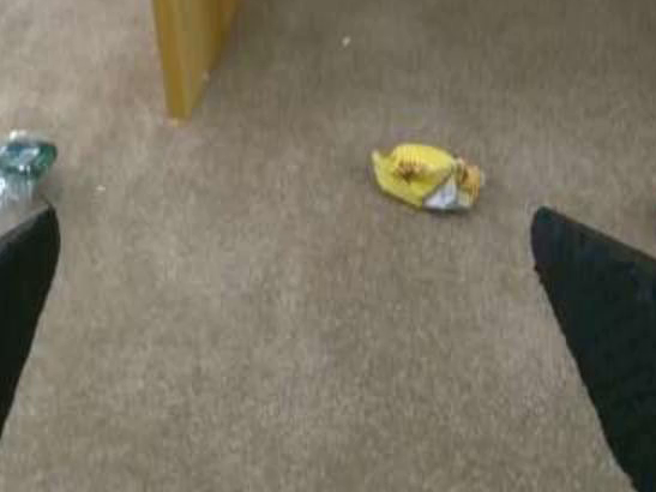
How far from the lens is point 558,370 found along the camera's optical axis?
47.8 cm

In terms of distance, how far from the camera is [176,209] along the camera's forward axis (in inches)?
22.09

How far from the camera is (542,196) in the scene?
0.584 metres

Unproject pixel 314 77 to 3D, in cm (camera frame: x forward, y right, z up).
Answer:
(68.1, -1.8, 15.0)

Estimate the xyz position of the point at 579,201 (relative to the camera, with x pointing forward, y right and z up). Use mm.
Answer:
(580, 236, 33)

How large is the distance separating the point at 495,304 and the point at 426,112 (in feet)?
0.677

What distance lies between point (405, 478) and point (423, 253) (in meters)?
0.169

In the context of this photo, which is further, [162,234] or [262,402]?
[162,234]

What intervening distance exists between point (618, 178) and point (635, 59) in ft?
0.558

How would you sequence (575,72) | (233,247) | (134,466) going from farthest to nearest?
(575,72), (233,247), (134,466)

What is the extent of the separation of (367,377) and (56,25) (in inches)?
22.71

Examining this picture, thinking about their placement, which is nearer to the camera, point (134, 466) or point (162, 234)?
point (134, 466)

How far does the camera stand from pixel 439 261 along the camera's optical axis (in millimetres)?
534

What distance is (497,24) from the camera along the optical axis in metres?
0.743

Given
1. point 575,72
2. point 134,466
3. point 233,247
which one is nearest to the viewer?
point 134,466

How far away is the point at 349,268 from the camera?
52.6 centimetres

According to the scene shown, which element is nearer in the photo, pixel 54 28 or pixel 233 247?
pixel 233 247

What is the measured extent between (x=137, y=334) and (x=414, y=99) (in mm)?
364

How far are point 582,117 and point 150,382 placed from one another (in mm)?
492

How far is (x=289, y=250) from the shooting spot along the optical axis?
1.760 feet

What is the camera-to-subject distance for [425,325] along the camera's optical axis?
0.495m

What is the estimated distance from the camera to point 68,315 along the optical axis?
19.20 inches

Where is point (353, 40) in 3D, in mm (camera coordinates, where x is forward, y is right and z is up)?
(724, 28, 193)
